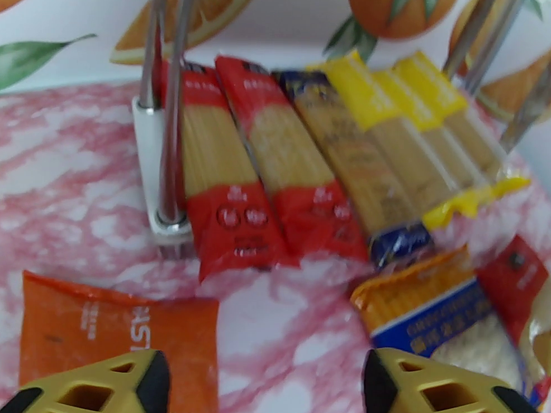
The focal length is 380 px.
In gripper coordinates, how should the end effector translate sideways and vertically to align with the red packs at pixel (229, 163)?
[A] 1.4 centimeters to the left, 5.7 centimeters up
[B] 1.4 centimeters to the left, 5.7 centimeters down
[B]
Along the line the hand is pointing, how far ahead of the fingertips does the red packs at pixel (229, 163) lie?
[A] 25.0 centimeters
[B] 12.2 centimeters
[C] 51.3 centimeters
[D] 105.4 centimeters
[A]
